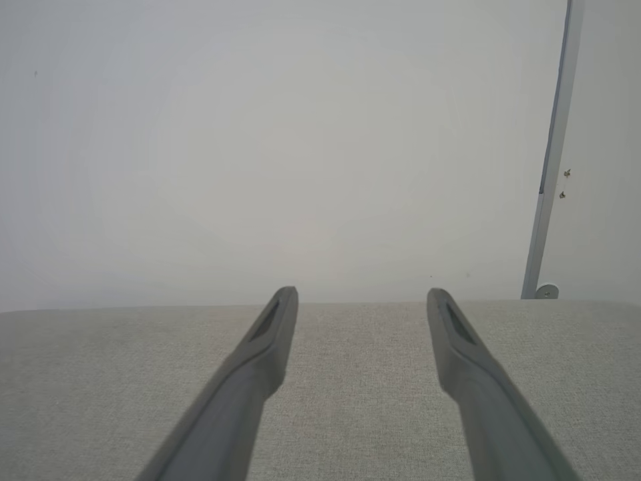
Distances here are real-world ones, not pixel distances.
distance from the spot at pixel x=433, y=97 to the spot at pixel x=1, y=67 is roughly 675 mm
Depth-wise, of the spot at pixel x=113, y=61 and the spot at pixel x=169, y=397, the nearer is the spot at pixel x=169, y=397.
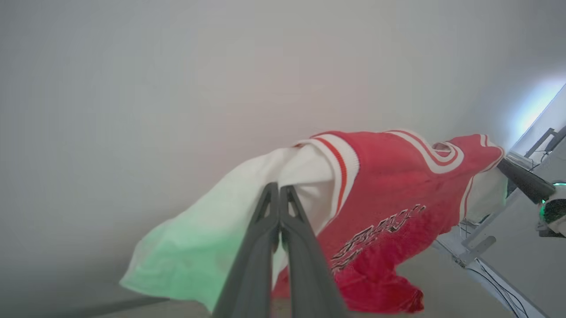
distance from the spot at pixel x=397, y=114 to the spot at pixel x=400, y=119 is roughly 20 mm
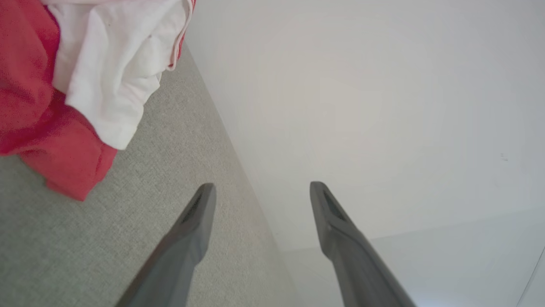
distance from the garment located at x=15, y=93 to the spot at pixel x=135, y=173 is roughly 99 mm
